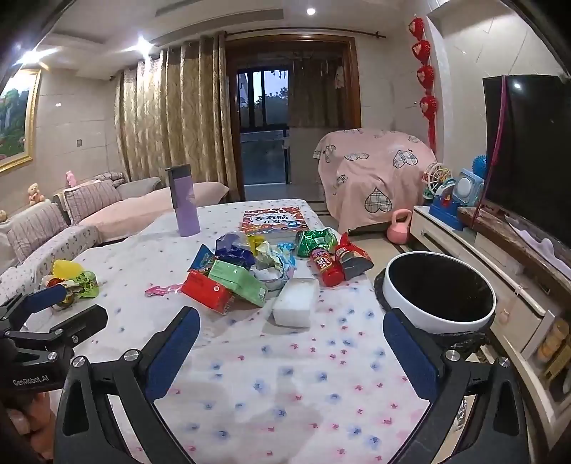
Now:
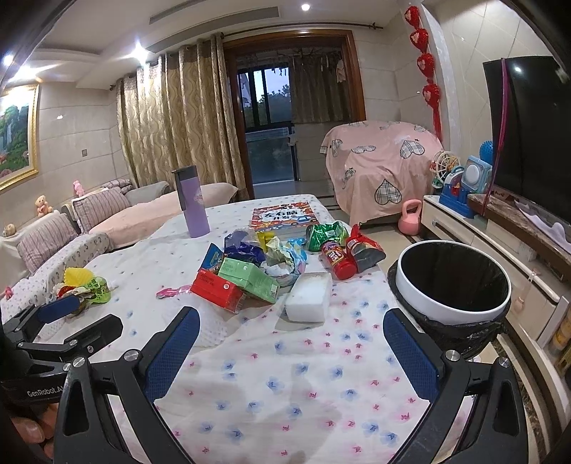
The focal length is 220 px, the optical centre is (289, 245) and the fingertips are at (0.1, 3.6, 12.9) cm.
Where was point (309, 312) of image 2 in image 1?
[295, 317]
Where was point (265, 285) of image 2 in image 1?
[253, 288]
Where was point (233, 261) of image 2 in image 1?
[223, 263]
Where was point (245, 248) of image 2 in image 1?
[236, 251]
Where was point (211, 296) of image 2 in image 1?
[200, 297]
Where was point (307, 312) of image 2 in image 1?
[294, 317]
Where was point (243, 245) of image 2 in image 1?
[234, 248]
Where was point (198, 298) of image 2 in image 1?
[187, 299]
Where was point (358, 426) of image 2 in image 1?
[341, 429]
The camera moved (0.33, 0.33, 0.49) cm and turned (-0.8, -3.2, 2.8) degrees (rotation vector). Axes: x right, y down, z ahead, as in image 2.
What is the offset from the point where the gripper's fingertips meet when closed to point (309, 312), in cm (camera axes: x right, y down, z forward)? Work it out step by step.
Match in image 1: (295, 317)
Lens distortion: small
With the camera's turn undone = (295, 317) rotated by (0.8, 3.2, -2.8) degrees = (311, 313)
Parallax in x = 311 - 309 = 2 px, too small to triangulate
Depth ≈ 25.6 cm
Right of the camera ≈ 2.4 cm
Down from the camera ≈ 8.1 cm
From the fingertips = (right, down, depth) - fingertips = (2.4, 8.1, 25.6) - (0.1, 3.6, 12.9) = (2.3, 4.5, 12.7) cm
Between the fingers? no
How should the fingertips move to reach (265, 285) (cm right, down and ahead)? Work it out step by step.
Match in image 1: (253, 288)
Lens distortion: small
With the camera's turn undone = (253, 288) rotated by (0.8, 3.2, -2.8) degrees = (268, 286)
Parallax in x = 268 - 265 = 3 px, too small to triangulate
Depth ≈ 29.2 cm
Right of the camera = (x - centre x) · depth / focal length = (265 - 289) · 29.2 / 220 = -3.2 cm
Down from the camera = (y - centre y) · depth / focal length = (285 - 245) · 29.2 / 220 = 5.3 cm
From the fingertips = (right, down, depth) - fingertips = (-3.2, 5.3, 29.2) - (0.1, 3.6, 12.9) = (-3.3, 1.7, 16.3) cm
Between the fingers? no
